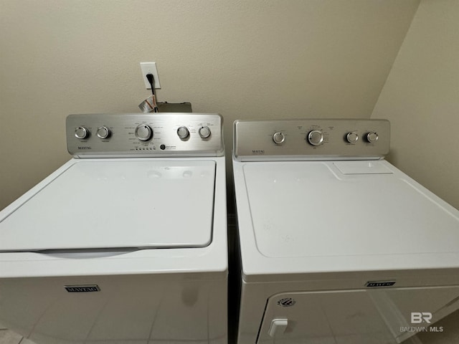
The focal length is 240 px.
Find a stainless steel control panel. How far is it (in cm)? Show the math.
Position in the image: (145, 135)
Edges: (67, 135), (222, 135)
Span in pixels = 222 - 67 = 155 px
True span: about 67.8 cm
Depth = focal length * true span / span in pixels = 240 * 67.8 / 155 = 105.0 cm
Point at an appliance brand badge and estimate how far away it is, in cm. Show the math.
Position in the image: (82, 288)
Edges: (64, 287), (100, 288)
Span in pixels = sqrt((100 - 64)^2 + (288 - 287)^2) = 36 px
True span: about 9.3 cm
Depth = focal length * true span / span in pixels = 240 * 9.3 / 36 = 62.0 cm
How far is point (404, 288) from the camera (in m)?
0.670
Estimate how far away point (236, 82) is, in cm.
116.9
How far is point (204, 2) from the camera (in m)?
0.977
